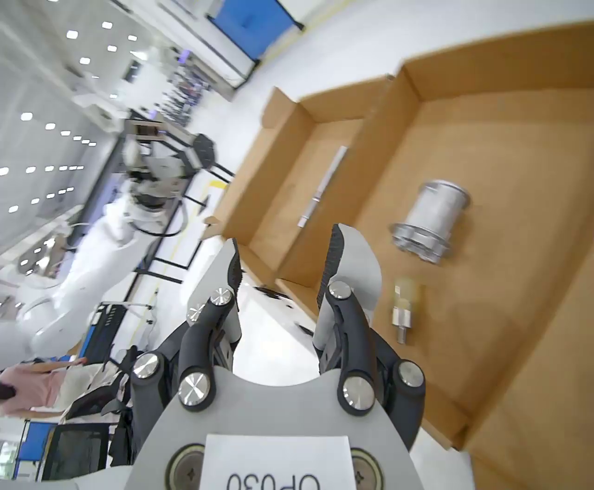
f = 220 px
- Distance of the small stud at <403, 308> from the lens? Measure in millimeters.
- About 218 mm from the camera.
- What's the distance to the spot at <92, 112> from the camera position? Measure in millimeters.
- About 4312 mm.
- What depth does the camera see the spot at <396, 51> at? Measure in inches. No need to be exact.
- Close to 57 in.
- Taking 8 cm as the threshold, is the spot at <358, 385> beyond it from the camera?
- no
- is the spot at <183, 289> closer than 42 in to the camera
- yes
